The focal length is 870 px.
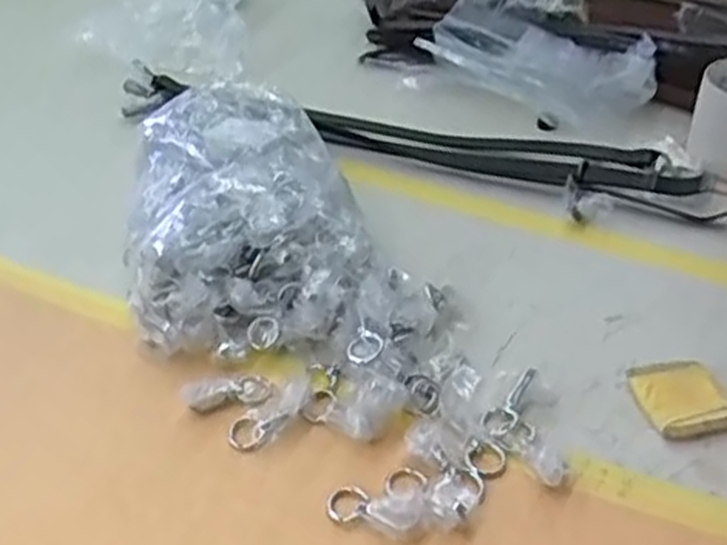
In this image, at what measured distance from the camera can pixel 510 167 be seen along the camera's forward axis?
0.704 metres

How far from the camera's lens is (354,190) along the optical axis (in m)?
0.676

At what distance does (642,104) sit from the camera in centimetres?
77.0

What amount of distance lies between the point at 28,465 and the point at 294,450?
149mm

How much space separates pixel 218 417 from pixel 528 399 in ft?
0.590

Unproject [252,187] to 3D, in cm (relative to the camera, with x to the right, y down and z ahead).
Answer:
(-7.4, -5.6, 57.2)

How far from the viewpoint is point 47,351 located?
54.7cm

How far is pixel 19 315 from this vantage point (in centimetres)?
57.2

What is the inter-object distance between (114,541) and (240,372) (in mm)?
130

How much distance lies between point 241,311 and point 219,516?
0.136 m

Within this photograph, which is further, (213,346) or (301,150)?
(301,150)

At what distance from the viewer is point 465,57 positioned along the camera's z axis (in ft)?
2.497

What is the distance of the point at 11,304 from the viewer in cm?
58.0

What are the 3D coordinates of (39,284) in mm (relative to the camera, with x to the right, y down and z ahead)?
(-224, 9, 592)

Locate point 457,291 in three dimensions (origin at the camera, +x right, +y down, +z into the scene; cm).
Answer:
(6.4, 1.3, 59.7)

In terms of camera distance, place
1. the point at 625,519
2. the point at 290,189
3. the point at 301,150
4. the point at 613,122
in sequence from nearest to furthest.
the point at 625,519, the point at 290,189, the point at 301,150, the point at 613,122

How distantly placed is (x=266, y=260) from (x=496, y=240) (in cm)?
19.0

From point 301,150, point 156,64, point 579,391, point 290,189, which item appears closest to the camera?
point 579,391

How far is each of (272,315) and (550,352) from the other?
0.172m

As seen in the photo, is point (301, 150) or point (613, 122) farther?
point (613, 122)

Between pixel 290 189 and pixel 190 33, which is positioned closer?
pixel 290 189

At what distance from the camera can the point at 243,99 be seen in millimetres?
686

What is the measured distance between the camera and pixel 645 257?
62.6cm
